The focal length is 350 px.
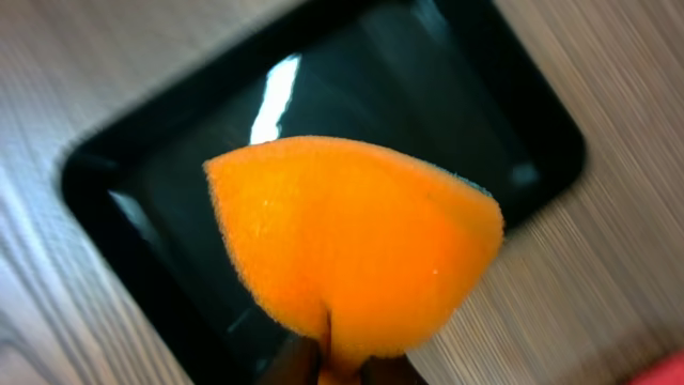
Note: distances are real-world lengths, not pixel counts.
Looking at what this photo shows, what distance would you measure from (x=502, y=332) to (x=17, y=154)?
0.355 metres

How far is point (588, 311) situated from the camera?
255mm

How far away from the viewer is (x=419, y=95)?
9.78 inches

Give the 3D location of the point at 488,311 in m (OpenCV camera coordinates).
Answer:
(0.105, 0.085, 0.249)

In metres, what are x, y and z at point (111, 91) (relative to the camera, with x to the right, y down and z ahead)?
(-0.157, -0.069, 0.233)

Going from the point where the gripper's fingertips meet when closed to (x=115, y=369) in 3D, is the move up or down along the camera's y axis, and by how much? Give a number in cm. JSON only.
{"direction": "down", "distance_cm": 8.3}

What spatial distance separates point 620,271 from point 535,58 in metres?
0.173

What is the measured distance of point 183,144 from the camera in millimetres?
234

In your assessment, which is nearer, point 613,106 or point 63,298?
point 63,298

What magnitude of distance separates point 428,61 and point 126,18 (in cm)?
21.1

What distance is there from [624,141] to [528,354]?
6.97 inches

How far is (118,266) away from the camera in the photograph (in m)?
0.195

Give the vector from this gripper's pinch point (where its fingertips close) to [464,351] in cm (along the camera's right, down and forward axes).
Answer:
(8.7, 7.9, 15.1)

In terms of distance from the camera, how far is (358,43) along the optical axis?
0.247 m

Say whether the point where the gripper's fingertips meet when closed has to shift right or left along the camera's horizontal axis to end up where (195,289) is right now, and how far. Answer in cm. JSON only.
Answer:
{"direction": "left", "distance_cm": 9.8}

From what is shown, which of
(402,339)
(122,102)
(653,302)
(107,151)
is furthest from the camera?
(653,302)

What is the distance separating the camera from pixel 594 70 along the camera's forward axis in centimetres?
26.3

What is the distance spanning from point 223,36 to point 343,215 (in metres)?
0.215

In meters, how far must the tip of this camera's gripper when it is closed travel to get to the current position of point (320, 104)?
0.177

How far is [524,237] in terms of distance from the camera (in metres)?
0.253

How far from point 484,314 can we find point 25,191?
32.6cm

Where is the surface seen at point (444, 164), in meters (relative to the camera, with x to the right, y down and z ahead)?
(0.072, -0.021, 0.248)

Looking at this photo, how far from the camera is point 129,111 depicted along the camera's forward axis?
198 millimetres

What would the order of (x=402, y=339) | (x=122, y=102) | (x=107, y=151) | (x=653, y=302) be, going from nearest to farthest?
(x=402, y=339), (x=107, y=151), (x=122, y=102), (x=653, y=302)

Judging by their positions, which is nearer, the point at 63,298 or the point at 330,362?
the point at 330,362

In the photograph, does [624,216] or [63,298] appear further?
[624,216]

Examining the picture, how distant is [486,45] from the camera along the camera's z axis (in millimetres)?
228
